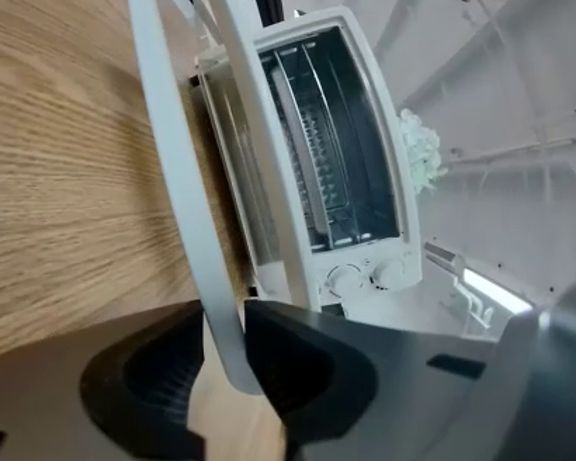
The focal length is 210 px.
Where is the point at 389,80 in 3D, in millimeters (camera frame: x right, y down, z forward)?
(2615, -3319, 4303)

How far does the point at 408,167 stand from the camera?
0.905 feet

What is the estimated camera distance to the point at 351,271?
31.9cm

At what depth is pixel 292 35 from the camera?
22.8cm

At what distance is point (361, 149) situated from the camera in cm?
28.3

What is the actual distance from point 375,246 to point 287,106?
23.5cm

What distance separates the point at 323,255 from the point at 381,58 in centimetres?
598.8

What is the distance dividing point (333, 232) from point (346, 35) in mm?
277

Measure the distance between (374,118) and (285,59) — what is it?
0.149m

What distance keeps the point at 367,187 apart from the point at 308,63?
0.193 metres

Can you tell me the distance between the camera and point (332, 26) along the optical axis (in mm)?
223

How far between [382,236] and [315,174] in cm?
12.9

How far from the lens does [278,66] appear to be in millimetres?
255

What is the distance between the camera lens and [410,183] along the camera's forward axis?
0.925 feet

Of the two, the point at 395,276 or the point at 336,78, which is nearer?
the point at 336,78

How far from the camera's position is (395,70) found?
3921 mm

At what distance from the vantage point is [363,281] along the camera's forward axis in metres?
0.322

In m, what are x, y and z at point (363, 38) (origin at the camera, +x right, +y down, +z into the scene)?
(0.123, -0.252, 0.229)

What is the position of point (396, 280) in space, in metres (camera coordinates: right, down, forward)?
(0.158, 0.073, 0.312)
